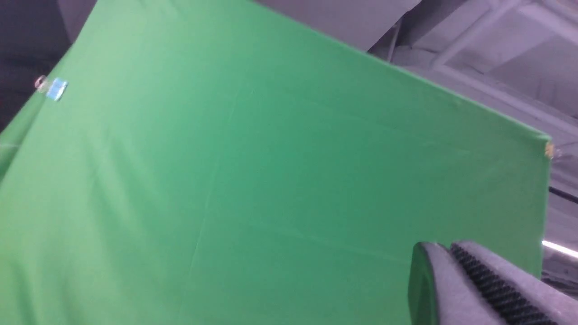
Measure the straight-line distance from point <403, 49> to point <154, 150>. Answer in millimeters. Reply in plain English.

distance from point <403, 49> to point <154, 150> is roughly 1032 mm

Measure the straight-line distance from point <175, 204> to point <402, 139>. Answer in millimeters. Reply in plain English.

distance from point <175, 204> to point <402, 139> is roughly 378 mm

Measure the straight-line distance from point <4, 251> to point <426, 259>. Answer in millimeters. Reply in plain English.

distance from point <4, 251> to point <426, 259> is roughly 533 mm

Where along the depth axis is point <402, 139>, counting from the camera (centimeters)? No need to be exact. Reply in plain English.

From the lens, point <402, 139> is about 68 cm away.

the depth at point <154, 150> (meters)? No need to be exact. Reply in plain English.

The distance from the camera to point <154, 150> is 0.54 m.

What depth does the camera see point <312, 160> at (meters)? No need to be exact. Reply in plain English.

Looking through the camera, point <312, 160> is about 0.62 m away.

